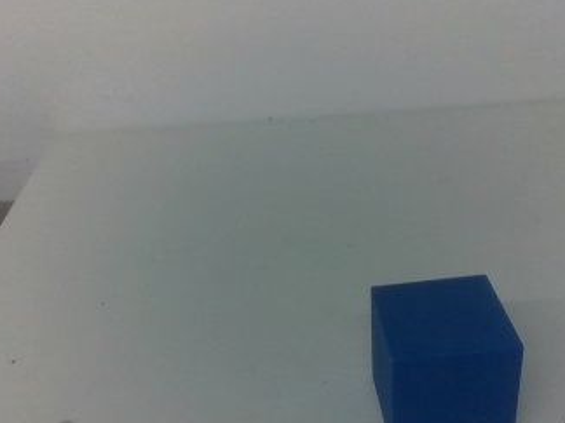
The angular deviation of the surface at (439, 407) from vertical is 3°.
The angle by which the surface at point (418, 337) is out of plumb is 89°.
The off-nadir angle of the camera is 60°.
